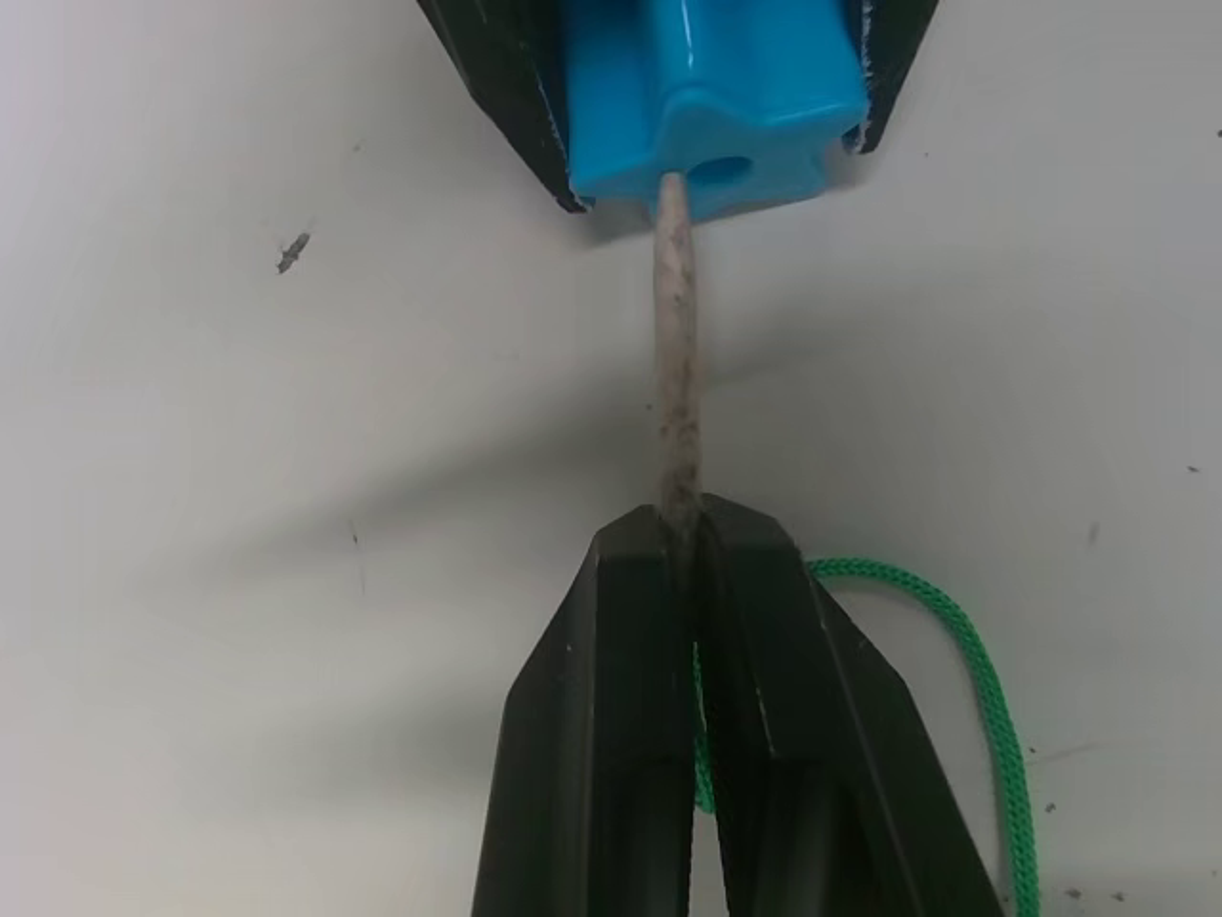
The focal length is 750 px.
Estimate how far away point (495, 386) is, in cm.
11.8
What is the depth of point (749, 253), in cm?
10.8
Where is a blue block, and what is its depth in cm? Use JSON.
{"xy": [732, 94], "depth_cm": 8.0}
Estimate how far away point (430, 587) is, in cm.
12.0
